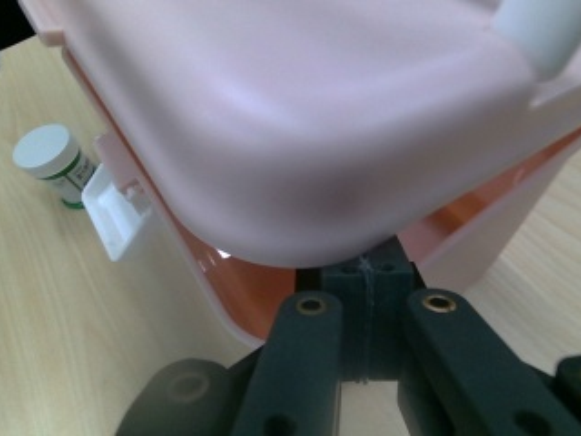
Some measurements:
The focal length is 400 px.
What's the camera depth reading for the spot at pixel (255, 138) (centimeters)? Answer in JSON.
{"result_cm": 7.0}
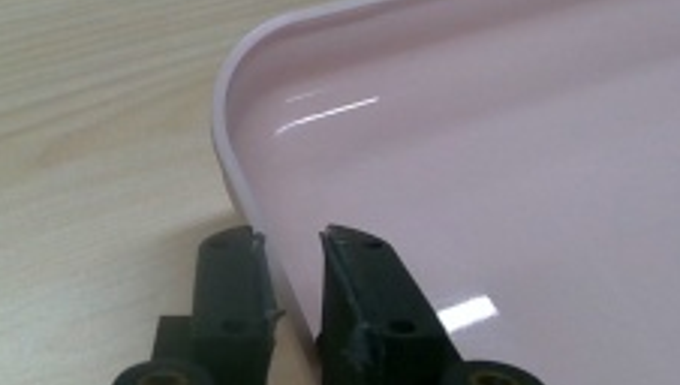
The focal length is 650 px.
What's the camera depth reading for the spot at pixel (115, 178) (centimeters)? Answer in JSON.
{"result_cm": 21.6}
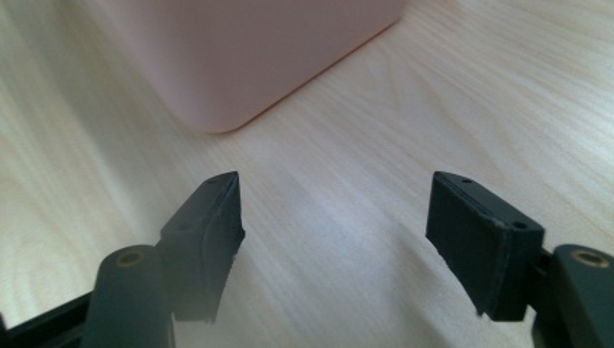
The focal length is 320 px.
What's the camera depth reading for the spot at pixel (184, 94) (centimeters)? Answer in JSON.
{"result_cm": 12.4}
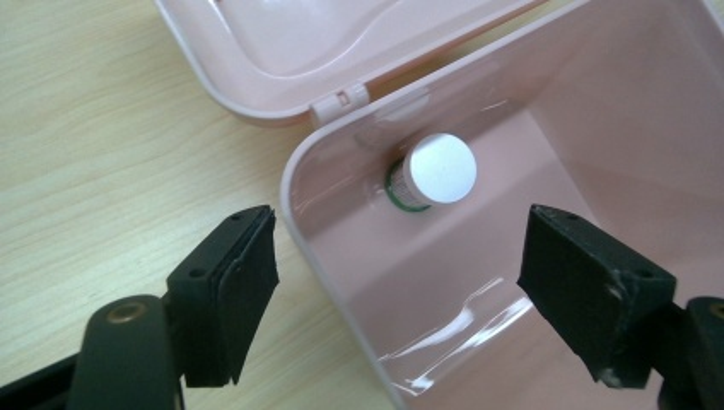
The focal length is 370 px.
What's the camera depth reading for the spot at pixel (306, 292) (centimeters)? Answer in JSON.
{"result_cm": 23.8}
